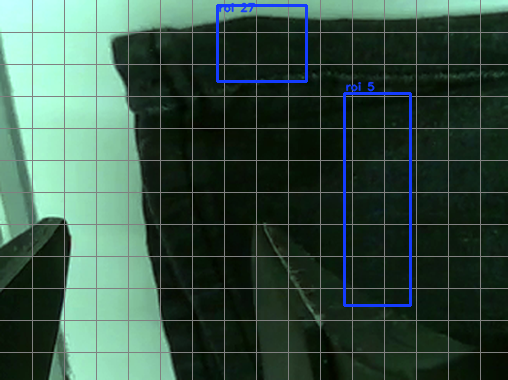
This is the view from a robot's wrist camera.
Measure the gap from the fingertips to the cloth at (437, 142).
About 3.2 in.
